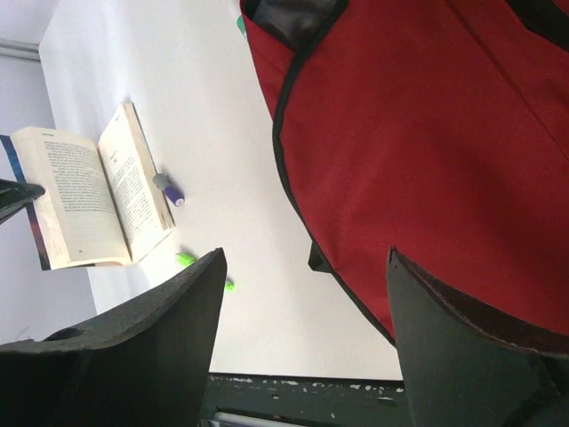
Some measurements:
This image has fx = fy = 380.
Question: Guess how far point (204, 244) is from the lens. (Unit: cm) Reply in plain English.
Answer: Measured from the camera, point (204, 244) is 50.0 cm away.

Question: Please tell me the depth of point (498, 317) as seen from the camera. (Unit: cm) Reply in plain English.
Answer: The distance between the lens and point (498, 317) is 8.3 cm.

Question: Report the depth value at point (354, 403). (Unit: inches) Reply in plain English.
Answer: From the lens, point (354, 403) is about 14.0 in away.

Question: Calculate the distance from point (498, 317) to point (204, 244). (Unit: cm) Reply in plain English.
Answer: From point (498, 317) to point (204, 244) it is 44.4 cm.

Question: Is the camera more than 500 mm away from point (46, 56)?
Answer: yes

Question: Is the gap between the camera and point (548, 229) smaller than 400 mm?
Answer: yes

